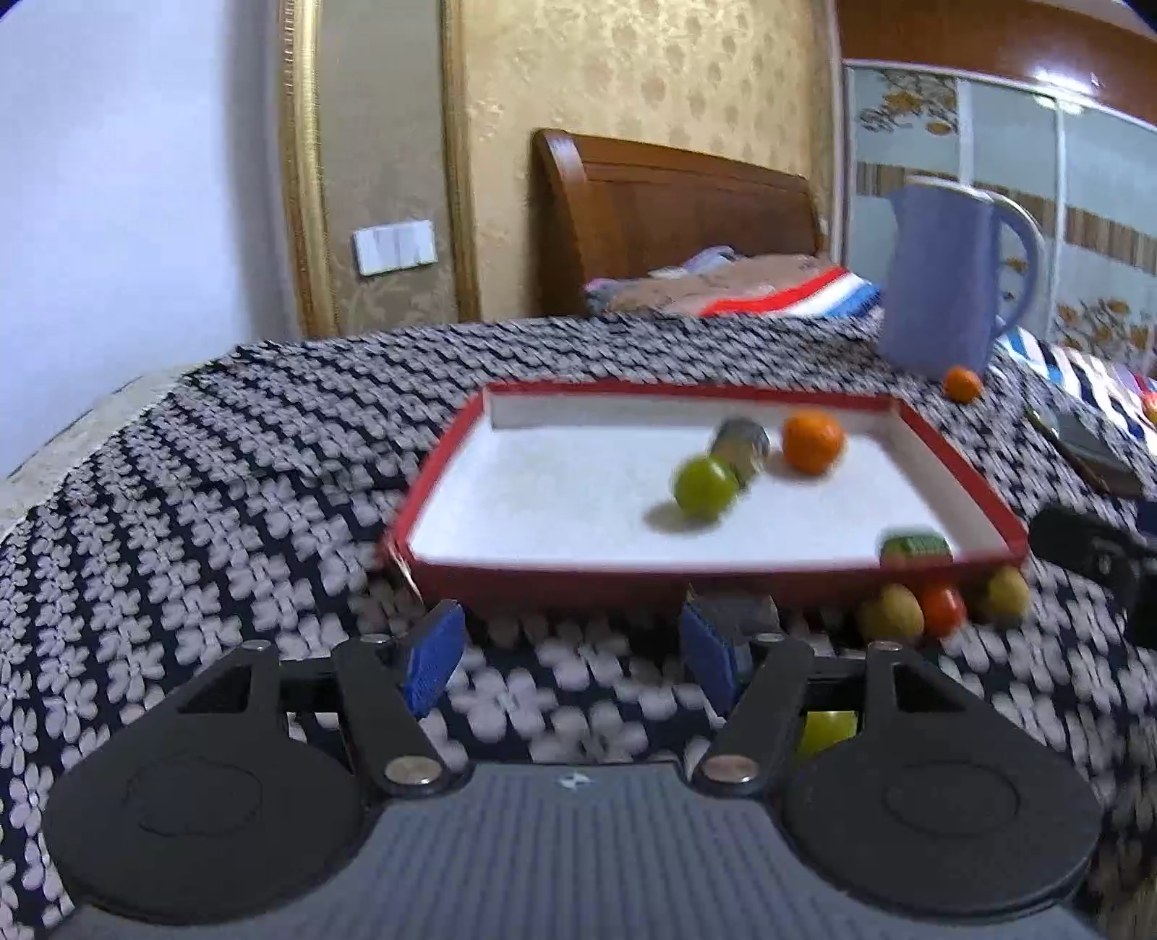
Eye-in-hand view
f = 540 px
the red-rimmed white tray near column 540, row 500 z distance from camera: 12 inches
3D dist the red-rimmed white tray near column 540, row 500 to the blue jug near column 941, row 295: 20 inches
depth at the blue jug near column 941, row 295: 19 inches
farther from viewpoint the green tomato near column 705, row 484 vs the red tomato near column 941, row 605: The green tomato
